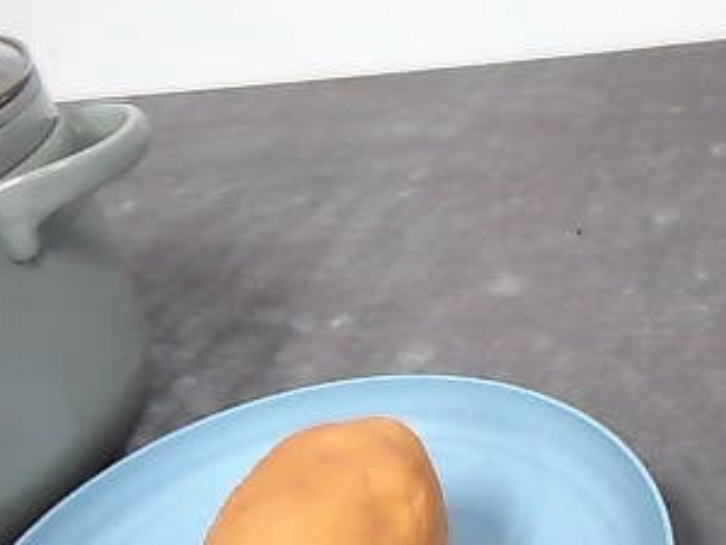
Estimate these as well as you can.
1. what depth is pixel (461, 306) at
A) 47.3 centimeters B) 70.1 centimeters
A
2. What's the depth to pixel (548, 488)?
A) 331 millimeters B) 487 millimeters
A
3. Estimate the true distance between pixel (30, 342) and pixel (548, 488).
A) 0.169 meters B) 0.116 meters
A
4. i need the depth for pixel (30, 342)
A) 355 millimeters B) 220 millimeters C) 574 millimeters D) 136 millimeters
A
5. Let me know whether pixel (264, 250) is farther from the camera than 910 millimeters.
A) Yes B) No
B
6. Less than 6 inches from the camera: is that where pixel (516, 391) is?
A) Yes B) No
B
